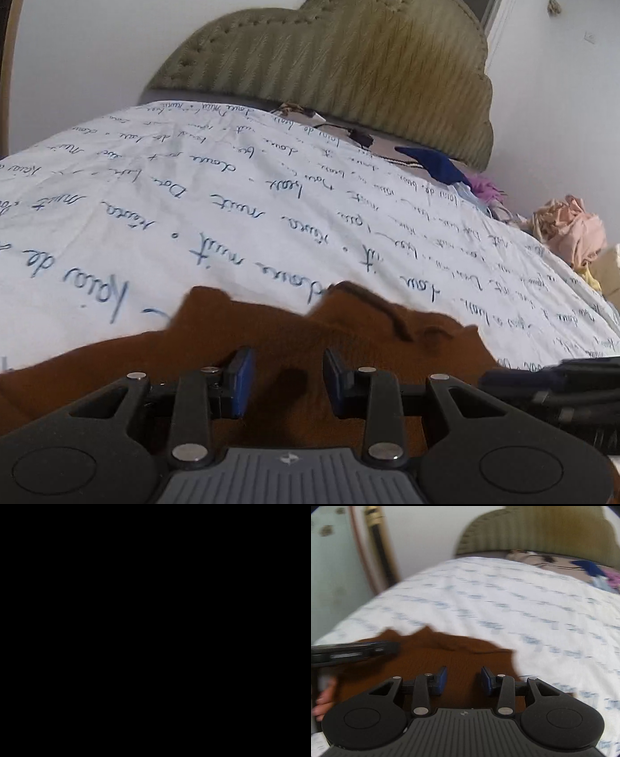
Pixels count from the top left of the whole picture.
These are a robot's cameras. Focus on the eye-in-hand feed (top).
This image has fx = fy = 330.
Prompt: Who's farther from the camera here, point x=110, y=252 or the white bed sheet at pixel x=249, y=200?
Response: It would be the white bed sheet at pixel x=249, y=200.

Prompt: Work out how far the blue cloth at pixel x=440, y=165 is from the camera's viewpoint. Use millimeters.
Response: Roughly 1078 millimeters from the viewpoint.

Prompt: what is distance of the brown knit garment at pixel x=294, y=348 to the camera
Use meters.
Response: It's 0.174 meters away.

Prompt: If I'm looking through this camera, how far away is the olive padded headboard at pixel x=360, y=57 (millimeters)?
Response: That's 1067 millimeters.

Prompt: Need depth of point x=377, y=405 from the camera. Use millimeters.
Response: Somewhere near 80 millimeters.

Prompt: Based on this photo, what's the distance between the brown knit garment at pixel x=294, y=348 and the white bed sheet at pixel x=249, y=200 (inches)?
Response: Somewhere around 6.1 inches.

